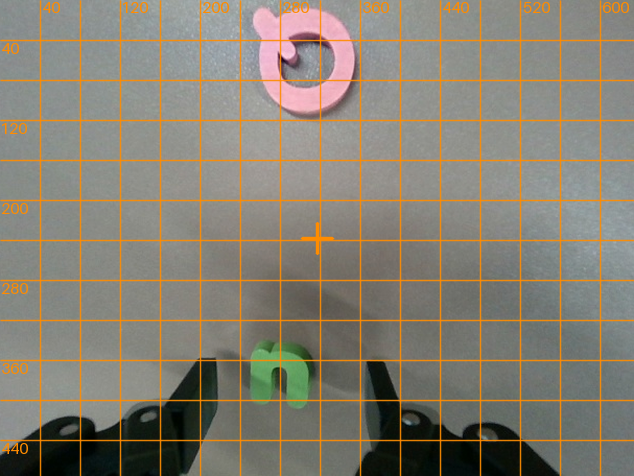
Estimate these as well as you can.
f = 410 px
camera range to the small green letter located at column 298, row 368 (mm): 156
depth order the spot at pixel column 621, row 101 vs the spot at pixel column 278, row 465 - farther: spot at pixel column 278, row 465
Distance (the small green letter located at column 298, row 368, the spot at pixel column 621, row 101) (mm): 146
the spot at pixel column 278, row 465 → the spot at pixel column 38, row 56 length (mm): 190
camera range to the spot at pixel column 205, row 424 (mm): 145
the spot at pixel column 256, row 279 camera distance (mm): 158
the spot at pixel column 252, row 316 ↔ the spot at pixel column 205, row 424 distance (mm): 42
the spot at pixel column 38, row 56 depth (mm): 148
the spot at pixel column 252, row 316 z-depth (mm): 162
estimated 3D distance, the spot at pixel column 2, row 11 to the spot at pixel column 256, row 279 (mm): 134
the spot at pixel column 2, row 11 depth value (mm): 146
